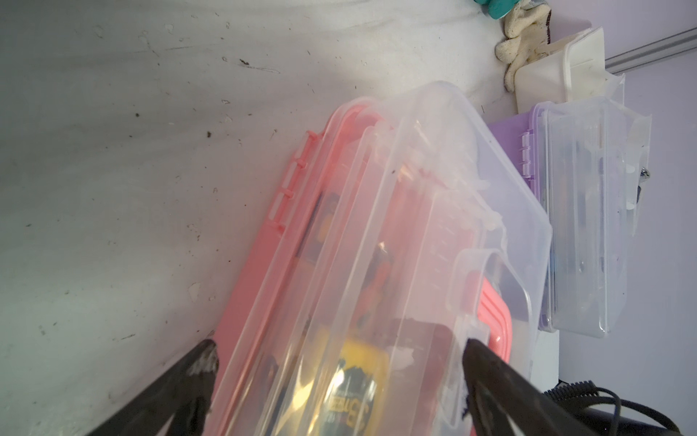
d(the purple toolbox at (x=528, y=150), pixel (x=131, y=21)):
38.1 centimetres
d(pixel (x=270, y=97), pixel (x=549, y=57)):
44.5 centimetres
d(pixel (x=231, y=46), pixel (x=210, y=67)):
2.2 centimetres
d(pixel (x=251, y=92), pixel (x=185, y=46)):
4.3 centimetres
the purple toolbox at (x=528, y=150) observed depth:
29.7 centimetres
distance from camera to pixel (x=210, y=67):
15.9 centimetres
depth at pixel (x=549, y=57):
37.6 centimetres
